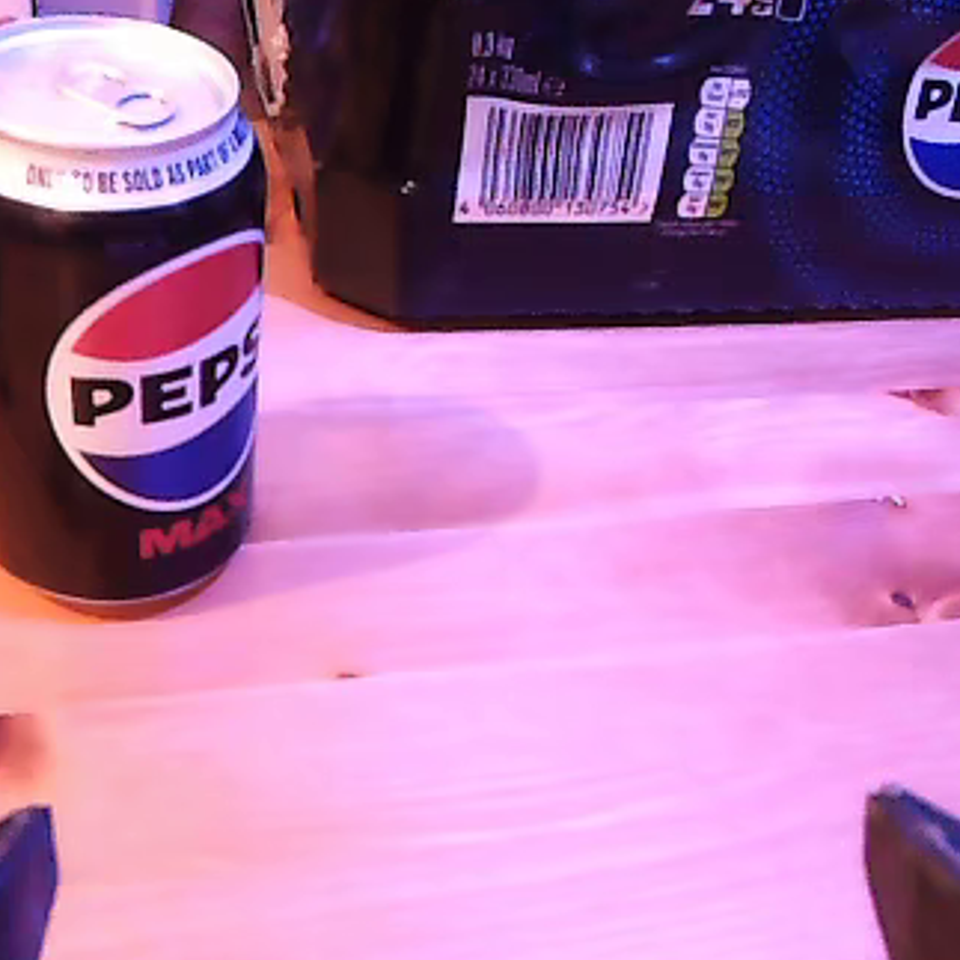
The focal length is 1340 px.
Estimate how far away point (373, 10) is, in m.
0.35
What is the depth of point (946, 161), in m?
0.40
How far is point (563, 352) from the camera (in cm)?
40.6
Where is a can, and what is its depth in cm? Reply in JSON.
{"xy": [96, 164], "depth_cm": 23.5}
